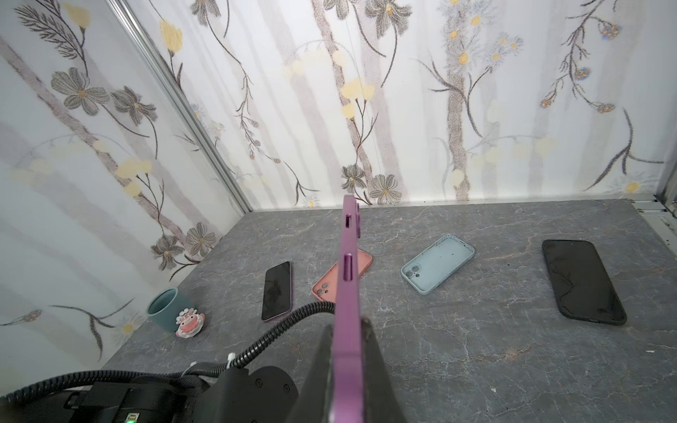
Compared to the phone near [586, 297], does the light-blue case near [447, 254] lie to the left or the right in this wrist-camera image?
Left.
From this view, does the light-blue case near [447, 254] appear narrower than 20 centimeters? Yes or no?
Yes.
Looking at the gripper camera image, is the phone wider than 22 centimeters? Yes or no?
No.
